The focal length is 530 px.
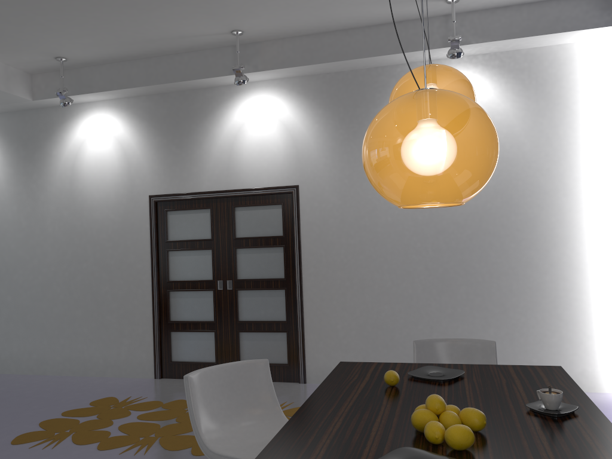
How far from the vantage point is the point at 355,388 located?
2375 mm

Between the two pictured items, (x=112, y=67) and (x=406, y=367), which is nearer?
(x=406, y=367)

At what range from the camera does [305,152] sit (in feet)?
18.1

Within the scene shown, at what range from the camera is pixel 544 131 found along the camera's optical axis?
4.93 m

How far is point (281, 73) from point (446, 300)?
2.82m

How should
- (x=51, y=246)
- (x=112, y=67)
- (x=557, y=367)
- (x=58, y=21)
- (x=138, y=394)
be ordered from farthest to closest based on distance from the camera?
(x=51, y=246)
(x=112, y=67)
(x=138, y=394)
(x=58, y=21)
(x=557, y=367)

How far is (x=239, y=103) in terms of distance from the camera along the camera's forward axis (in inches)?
226

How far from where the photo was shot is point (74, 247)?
624 centimetres

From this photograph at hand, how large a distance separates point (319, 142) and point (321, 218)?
2.58 ft

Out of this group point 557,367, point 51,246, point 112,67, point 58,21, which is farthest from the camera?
point 51,246

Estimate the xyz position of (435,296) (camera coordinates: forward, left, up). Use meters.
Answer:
(5.16, -1.27, -0.65)

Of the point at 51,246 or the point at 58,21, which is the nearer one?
the point at 58,21

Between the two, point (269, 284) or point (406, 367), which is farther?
point (269, 284)

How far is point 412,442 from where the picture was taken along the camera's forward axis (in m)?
1.72

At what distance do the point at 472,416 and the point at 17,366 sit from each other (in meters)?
6.25

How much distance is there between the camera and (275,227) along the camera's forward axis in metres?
5.64

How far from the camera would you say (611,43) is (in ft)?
15.8

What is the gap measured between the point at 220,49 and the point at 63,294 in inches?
133

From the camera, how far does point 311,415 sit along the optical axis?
6.67 ft

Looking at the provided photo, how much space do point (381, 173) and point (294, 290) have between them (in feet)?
14.1

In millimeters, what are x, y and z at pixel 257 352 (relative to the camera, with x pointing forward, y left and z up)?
(5667, 521, -1313)

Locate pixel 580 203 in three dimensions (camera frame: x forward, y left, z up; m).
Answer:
(4.85, -2.51, 0.24)

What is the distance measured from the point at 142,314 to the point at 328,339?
216 centimetres
